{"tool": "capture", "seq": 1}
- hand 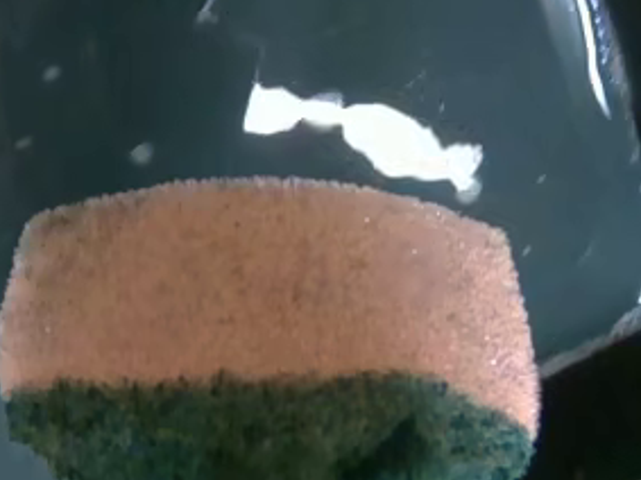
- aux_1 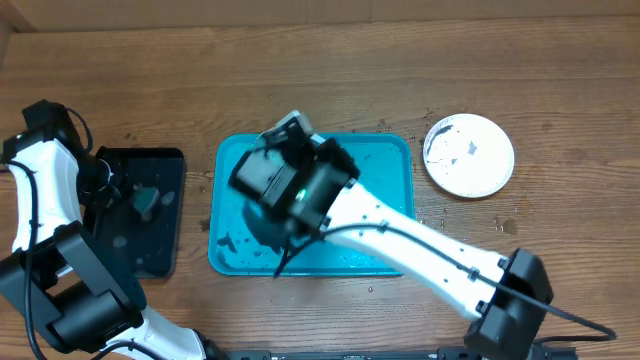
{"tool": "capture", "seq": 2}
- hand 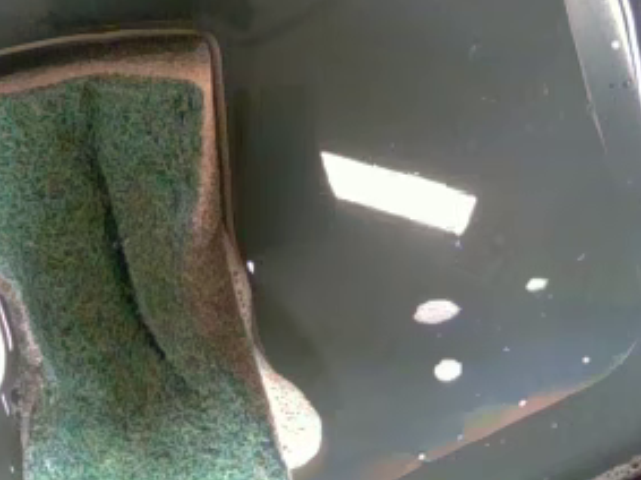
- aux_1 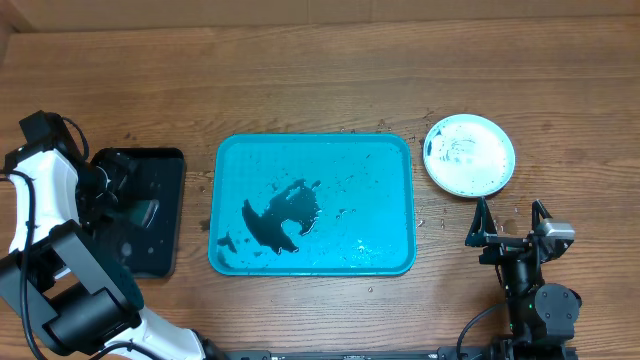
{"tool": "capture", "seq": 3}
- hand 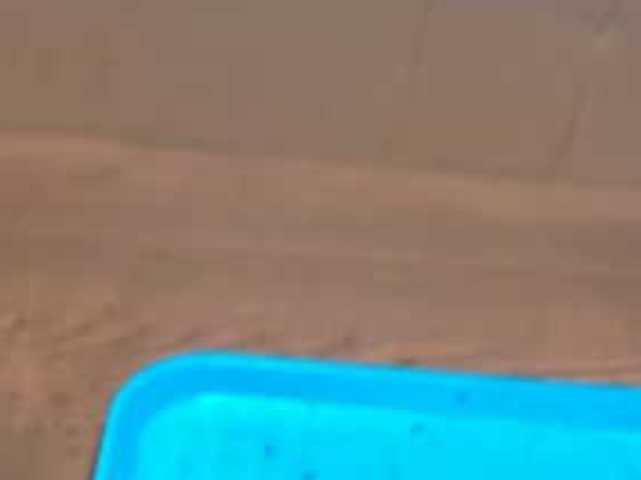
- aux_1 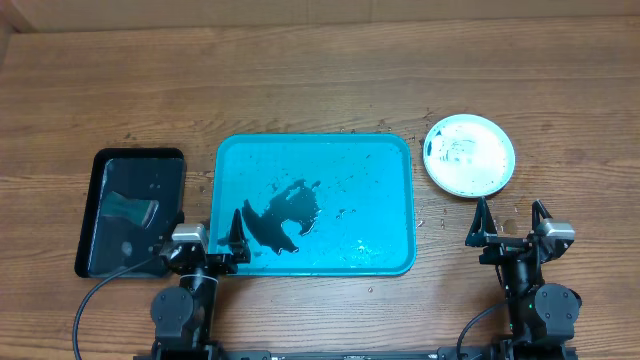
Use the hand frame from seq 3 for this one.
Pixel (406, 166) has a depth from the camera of 25 inches.
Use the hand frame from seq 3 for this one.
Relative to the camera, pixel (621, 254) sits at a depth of 22 inches.
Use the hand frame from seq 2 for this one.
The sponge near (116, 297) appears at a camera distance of 4 inches.
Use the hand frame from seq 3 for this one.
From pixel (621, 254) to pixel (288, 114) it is 11 inches.
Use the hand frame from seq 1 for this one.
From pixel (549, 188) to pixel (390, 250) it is 5 inches.
